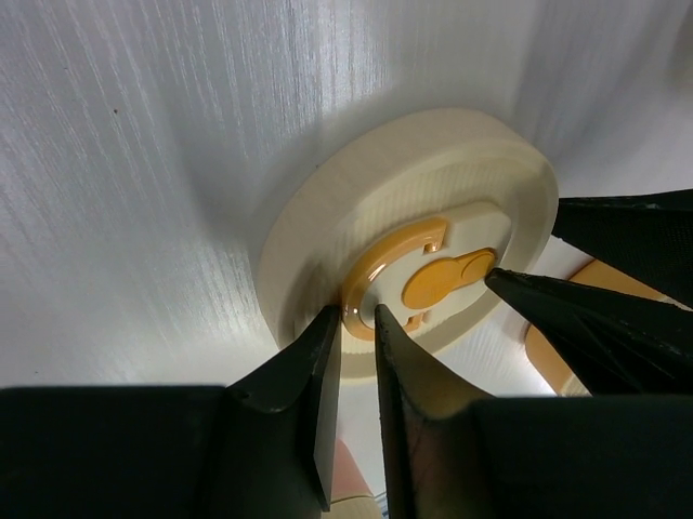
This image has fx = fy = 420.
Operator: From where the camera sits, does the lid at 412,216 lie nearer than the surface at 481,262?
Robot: Yep
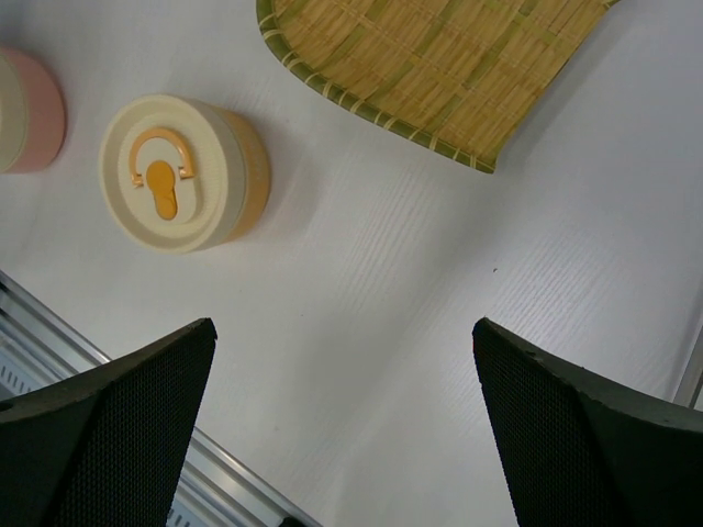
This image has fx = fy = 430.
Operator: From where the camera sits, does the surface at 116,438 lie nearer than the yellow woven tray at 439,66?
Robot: Yep
